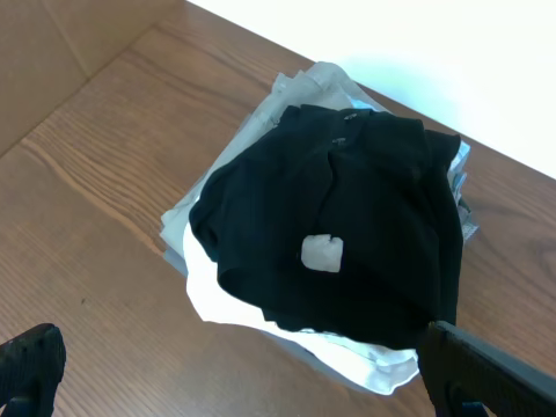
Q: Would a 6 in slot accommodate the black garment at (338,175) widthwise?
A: no
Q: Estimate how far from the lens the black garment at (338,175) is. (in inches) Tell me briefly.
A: Somewhere near 11 in.
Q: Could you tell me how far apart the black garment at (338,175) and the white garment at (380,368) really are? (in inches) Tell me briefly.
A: ~6 in
